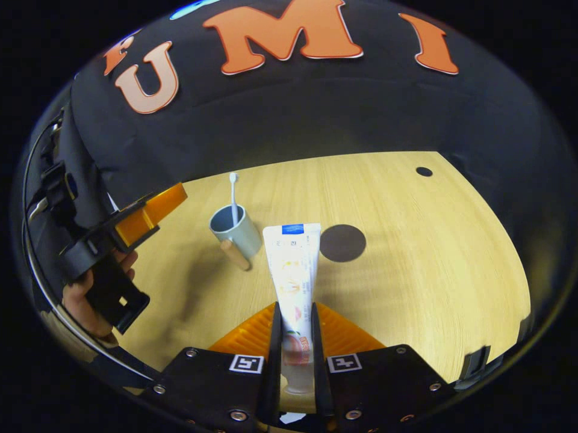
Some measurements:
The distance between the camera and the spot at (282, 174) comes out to 57.7 cm.
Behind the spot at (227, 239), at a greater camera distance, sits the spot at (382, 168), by 20.7 cm.
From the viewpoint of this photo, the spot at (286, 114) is 48.4 cm away.
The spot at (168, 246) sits 43.3 cm from the camera.
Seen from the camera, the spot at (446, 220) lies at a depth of 31.1 cm.
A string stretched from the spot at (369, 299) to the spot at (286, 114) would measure 54.4 cm.
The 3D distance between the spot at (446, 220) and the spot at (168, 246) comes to 67.0 cm.
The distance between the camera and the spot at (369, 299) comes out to 24.4 cm.
